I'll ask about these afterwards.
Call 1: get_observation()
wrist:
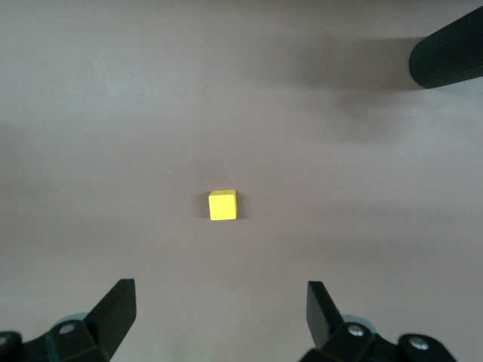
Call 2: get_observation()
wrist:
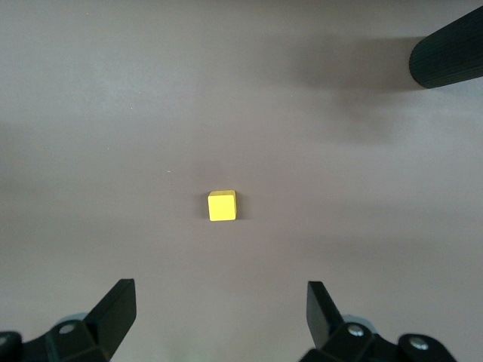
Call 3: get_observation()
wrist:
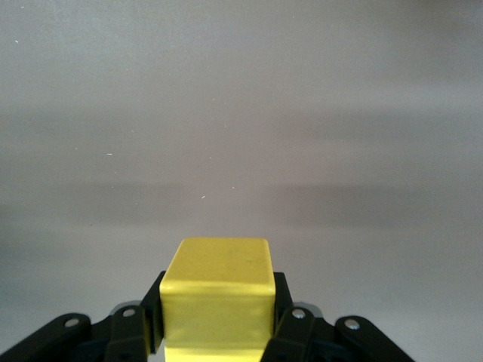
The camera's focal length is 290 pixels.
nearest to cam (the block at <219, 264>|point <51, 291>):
block at <219, 264>
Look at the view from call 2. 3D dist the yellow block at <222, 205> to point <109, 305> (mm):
432
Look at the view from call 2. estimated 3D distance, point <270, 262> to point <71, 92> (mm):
535
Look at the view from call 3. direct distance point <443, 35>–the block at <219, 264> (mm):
319
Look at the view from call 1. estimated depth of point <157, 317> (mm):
660
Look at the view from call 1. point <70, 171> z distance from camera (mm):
607
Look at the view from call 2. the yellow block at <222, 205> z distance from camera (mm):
554
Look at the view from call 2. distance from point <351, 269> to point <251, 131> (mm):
362
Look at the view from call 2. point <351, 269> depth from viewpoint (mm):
624
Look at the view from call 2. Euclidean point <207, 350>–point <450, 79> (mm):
720
